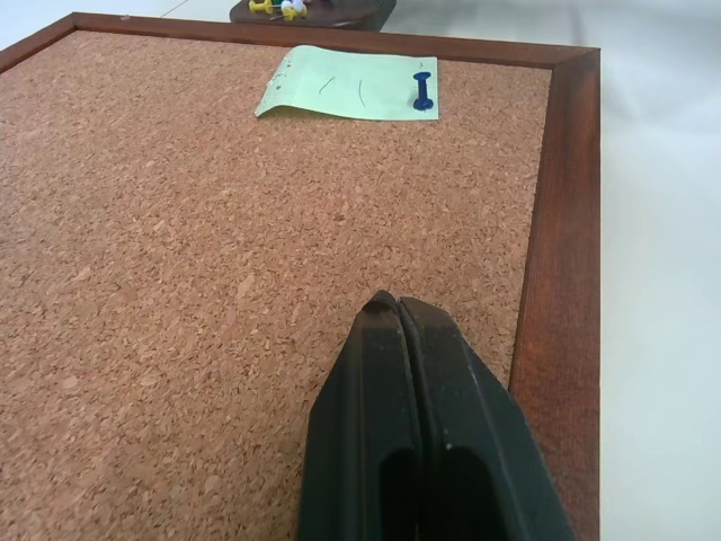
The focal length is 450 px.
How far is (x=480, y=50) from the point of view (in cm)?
19.6

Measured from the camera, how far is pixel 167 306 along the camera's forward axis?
115 millimetres

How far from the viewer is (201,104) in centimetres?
18.3

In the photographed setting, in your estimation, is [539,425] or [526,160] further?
[526,160]

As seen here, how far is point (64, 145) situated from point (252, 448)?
0.490ft

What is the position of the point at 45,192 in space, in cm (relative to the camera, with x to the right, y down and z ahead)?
(-10.9, -2.9, 15.0)

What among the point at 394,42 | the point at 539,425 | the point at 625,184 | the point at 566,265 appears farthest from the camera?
the point at 394,42

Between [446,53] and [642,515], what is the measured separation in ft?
0.604

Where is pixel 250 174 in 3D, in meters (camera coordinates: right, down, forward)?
(-0.038, -0.034, 0.150)

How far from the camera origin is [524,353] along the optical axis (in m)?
0.099

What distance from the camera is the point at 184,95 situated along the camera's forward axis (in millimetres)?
189

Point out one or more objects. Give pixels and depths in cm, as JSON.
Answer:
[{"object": "corkboard", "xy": [224, 282], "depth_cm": 11.9}]

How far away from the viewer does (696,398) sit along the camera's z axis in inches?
4.28

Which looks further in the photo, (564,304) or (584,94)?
(584,94)

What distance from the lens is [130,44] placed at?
23.0cm

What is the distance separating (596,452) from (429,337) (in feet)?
0.134

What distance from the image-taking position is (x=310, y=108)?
173 mm

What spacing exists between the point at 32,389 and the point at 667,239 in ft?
0.604
